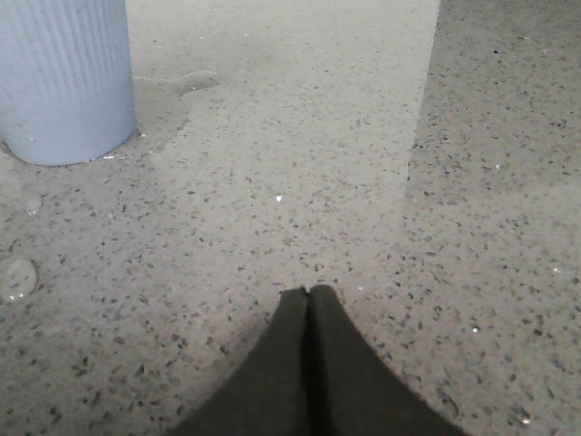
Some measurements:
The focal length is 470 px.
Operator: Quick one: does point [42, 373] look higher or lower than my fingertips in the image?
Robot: lower
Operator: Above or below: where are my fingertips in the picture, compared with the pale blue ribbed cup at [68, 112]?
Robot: below
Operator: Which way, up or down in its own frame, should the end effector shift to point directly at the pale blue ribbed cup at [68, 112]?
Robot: up
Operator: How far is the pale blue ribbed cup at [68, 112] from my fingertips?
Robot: approx. 14.1 cm
